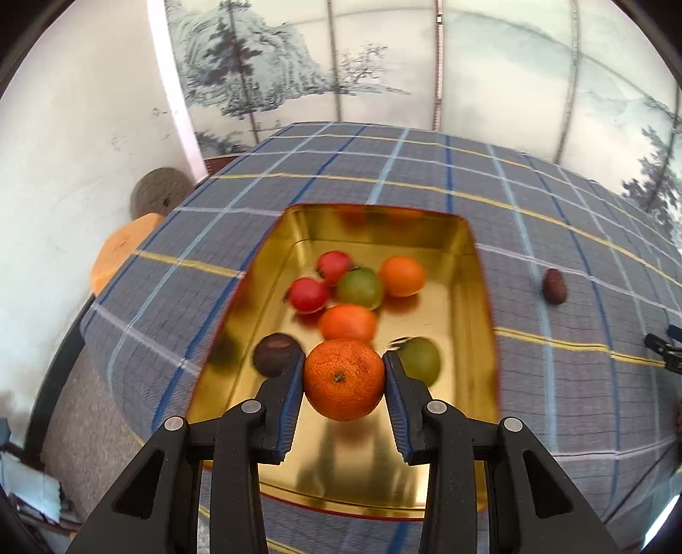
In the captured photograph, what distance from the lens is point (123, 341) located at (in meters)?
0.211

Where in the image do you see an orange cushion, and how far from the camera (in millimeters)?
(123, 251), 598 millimeters

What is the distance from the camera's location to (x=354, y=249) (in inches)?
10.55

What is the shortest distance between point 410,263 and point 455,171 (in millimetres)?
287

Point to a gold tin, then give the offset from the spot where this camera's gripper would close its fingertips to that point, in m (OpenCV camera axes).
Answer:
[478,298], offset (0.102, -0.027, 0.047)

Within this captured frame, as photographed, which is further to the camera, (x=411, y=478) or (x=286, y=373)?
(x=411, y=478)

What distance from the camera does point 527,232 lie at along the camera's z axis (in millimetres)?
278

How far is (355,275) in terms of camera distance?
0.203 meters

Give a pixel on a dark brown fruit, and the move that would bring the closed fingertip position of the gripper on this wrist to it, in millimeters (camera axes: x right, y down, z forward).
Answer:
(275, 354), offset (-44, 9, 37)

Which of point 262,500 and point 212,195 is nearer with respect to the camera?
point 262,500

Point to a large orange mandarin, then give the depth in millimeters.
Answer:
[343,379], 99 millimeters

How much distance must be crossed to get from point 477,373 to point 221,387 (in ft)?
0.580

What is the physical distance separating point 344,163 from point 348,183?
0.082m

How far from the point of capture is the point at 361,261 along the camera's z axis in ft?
0.843

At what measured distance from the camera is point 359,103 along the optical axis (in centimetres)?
91.5

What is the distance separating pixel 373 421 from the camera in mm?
162

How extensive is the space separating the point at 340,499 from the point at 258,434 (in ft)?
0.367

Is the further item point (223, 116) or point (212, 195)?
point (223, 116)

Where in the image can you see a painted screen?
[384, 56]

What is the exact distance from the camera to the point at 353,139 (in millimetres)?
507

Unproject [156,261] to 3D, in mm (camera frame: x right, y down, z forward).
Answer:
(-255, -37, 293)

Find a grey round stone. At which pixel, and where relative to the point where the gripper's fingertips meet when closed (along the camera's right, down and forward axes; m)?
[159,196], offset (-1.074, -0.574, 1.068)

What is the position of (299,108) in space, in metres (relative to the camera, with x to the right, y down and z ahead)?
(-0.206, -0.872, 1.042)
